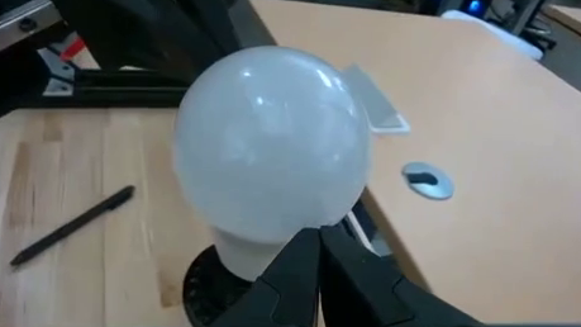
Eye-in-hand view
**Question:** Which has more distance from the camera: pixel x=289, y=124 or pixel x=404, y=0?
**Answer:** pixel x=404, y=0

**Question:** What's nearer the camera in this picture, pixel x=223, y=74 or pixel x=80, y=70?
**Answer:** pixel x=223, y=74

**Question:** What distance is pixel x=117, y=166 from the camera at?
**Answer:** about 0.477 m

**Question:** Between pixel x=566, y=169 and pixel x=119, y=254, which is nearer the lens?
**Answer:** pixel x=119, y=254

